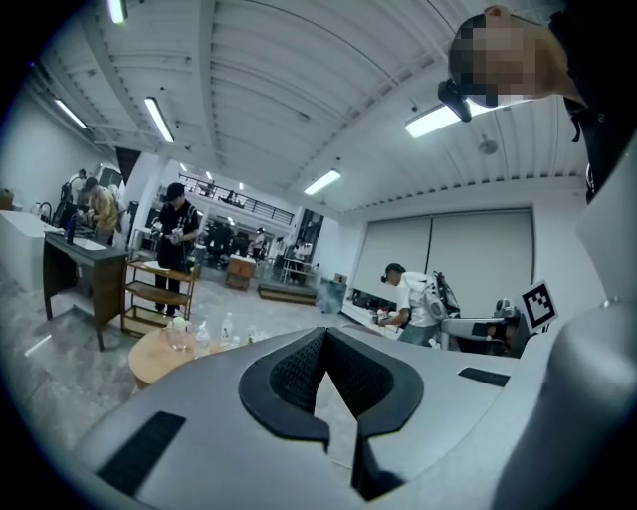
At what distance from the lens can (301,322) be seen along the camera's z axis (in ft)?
8.433

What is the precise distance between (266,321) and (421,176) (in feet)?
11.087

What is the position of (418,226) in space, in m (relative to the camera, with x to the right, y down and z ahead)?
(1.886, -0.522, 2.647)

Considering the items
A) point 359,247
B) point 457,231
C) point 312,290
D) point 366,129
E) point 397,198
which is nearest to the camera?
point 366,129

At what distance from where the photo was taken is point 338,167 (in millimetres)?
2447

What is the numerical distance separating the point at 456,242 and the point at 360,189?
2.059 metres

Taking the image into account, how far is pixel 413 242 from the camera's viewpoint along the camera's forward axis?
2.686 m

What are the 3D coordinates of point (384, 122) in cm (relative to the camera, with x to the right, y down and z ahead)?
(70.0, -147.2, 130.3)

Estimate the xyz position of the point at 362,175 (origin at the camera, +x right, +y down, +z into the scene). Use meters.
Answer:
(0.729, -1.391, 2.490)

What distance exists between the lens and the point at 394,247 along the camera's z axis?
9.912ft

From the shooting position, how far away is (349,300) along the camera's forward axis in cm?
364.3

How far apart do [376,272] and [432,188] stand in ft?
6.630

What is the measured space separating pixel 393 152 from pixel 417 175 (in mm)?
615

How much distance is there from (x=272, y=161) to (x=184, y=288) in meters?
2.948

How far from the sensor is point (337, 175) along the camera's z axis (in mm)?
2153

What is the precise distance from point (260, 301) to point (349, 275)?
2.201m

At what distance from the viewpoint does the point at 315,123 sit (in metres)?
1.599

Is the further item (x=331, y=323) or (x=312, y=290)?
(x=312, y=290)

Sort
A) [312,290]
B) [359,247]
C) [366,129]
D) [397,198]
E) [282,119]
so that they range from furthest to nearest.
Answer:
[312,290] > [359,247] > [397,198] > [282,119] > [366,129]

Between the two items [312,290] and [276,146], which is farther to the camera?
[312,290]

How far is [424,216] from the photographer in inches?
101.33

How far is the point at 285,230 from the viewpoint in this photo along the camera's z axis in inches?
203.60

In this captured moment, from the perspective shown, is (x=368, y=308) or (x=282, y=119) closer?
(x=282, y=119)
